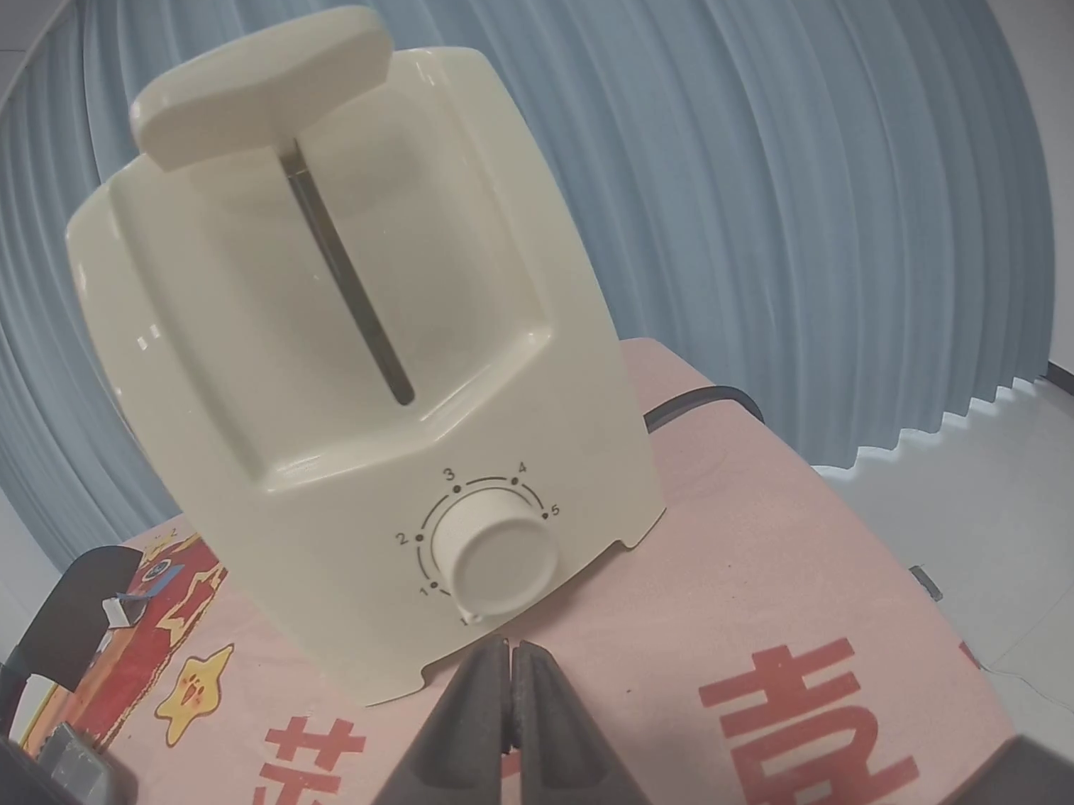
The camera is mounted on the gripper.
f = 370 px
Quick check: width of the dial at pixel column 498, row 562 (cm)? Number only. 2.7
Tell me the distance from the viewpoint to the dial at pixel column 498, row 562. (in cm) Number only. 8.4
